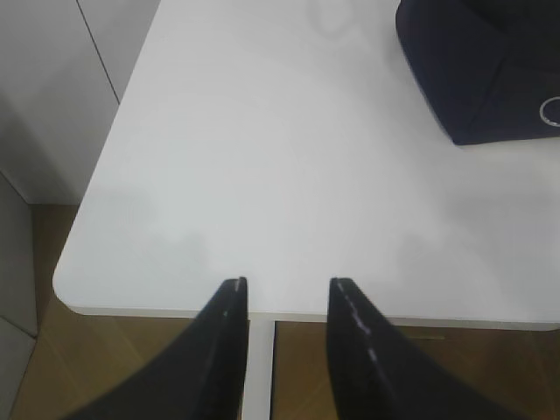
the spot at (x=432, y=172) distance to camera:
16.6 in
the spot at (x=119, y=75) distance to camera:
36.5 in
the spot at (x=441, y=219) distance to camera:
15.3 in
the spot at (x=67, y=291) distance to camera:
14.0 in
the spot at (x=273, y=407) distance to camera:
38.3 in
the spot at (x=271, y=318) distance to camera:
13.8 in
